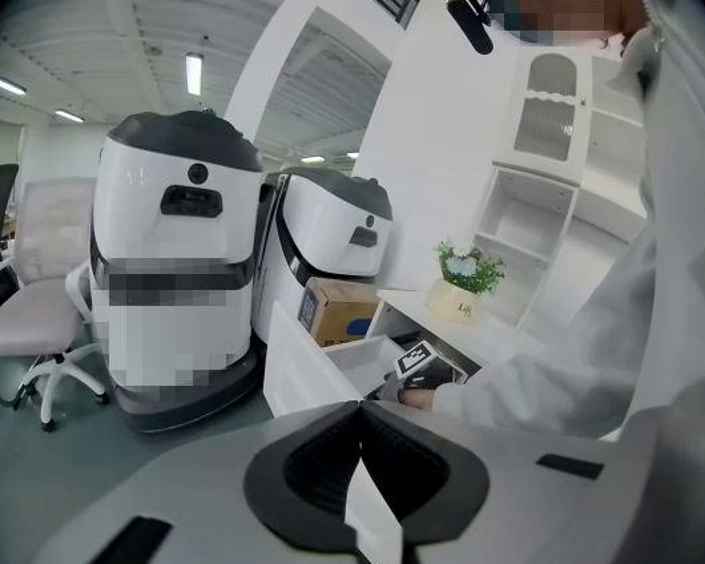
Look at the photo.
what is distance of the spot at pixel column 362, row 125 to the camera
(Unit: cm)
301.7
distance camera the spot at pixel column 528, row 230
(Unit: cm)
66.4
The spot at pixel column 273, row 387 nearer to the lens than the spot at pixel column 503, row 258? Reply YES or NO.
YES
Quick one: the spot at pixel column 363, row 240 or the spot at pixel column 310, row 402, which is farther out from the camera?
spot at pixel column 363, row 240
